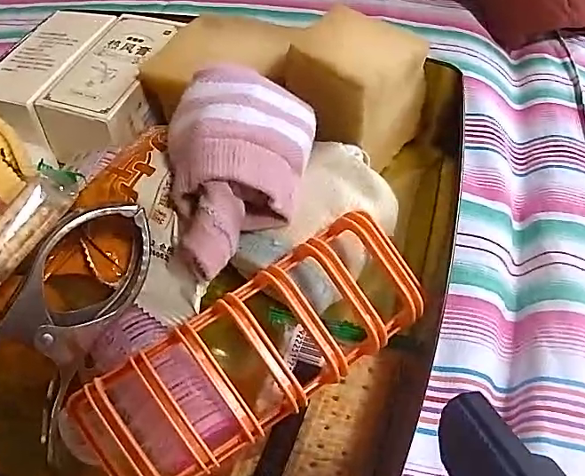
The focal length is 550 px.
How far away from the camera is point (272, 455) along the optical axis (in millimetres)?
183

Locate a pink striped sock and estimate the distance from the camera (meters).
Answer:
(246, 145), 0.193 meters

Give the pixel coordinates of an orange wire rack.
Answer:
(250,358)

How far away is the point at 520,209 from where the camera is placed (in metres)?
0.308

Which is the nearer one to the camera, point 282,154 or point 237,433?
point 237,433

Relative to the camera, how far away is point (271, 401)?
0.179m

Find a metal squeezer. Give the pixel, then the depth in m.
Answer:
[89,269], 0.210 m

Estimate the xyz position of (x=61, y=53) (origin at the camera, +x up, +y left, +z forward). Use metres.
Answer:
(0.109, 0.133, 0.288)

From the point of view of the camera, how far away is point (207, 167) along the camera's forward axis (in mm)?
188

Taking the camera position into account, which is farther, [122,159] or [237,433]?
[122,159]

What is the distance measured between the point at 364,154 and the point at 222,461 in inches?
5.74

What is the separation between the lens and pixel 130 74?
278 mm

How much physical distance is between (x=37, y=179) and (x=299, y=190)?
98 millimetres

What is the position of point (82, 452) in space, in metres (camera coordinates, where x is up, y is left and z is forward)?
(-0.076, 0.072, 0.171)

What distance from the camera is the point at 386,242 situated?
0.638 feet

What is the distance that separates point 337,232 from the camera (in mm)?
202

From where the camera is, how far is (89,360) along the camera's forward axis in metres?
0.187

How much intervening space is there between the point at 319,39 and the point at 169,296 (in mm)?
135

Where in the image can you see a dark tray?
[444,180]

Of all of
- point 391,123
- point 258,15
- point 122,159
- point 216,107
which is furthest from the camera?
point 258,15

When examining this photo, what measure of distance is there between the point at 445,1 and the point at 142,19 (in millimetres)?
269
